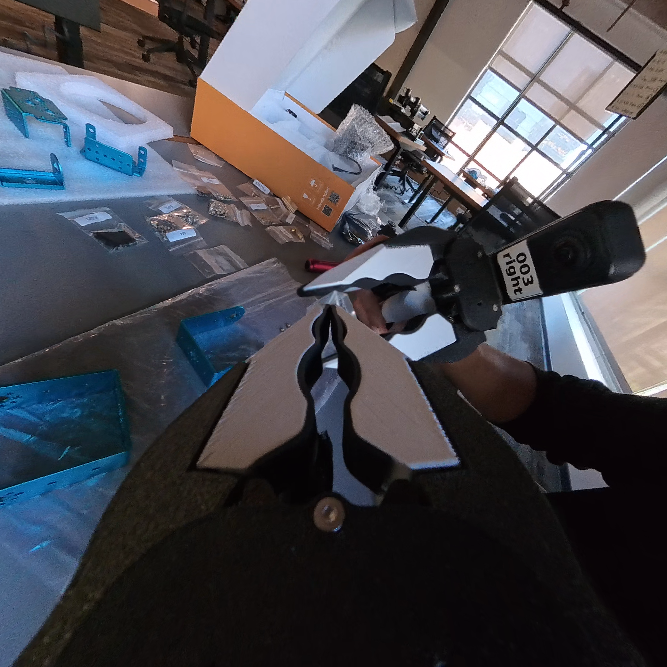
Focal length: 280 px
Operator: For this image, determine the depth of the spot at x=540, y=44. [centimeters]
Robot: 426.6
Operator: what's the real distance the spot at x=189, y=233 to the spot at x=621, y=492
[centimeters]
Robot: 52.2
Operator: Could you figure out which of the spot at x=189, y=233 and the spot at x=551, y=66 is farther away?
Robot: spot at x=551, y=66
Operator: Of the spot at x=265, y=351 and the spot at x=621, y=492, which sits deeper in the scene?
Robot: spot at x=621, y=492
Operator: How far away does the spot at x=12, y=81 sit from the point where this was shot? [centimeters]
Robot: 33.1
Operator: Could you estimate how far the spot at x=543, y=299 is from the camera? [centimeters]
Robot: 438.7
